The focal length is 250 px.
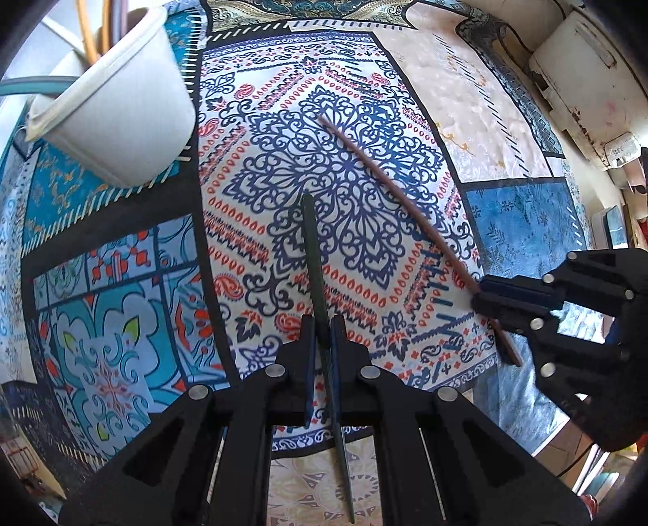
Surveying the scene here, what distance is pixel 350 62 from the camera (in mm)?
163

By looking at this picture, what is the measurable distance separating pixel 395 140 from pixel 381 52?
11.5cm

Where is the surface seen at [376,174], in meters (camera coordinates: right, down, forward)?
(0.032, -0.053, 0.145)

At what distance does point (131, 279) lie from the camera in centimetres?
11.7

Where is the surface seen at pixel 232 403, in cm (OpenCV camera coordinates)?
(-2.9, 4.5, 6.4)

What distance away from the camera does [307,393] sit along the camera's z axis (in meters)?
0.071

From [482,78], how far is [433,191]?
0.687 feet

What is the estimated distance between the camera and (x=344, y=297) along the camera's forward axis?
0.132 meters

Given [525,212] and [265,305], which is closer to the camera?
[265,305]

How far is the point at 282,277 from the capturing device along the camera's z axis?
0.130m

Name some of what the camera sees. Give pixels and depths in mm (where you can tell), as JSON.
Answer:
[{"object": "white cup", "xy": [117, 109]}, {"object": "patterned patchwork cloth", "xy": [356, 210], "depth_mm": 140}, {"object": "dark green chopstick", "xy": [314, 258], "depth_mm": 130}]

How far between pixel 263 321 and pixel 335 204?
2.97 inches

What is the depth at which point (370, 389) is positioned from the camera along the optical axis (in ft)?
0.229

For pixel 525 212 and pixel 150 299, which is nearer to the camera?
pixel 150 299

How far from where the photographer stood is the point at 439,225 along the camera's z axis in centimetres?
14.6

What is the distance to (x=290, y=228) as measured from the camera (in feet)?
0.435

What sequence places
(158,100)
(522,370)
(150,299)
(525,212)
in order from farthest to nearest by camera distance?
(525,212) > (522,370) > (150,299) > (158,100)

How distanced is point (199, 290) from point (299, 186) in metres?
0.080
